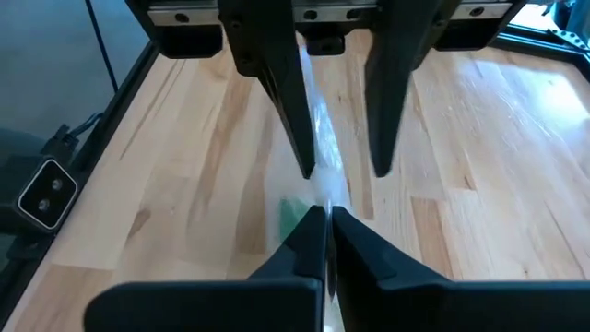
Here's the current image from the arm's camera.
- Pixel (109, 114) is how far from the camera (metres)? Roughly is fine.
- roughly 0.32 m
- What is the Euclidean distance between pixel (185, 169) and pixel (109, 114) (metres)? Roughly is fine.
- roughly 0.11 m
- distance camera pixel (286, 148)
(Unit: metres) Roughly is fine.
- roughly 0.33 m
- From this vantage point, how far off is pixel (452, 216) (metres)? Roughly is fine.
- roughly 0.32 m
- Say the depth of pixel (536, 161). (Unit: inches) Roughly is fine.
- roughly 15 in
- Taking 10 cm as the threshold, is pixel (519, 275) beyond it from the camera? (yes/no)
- yes
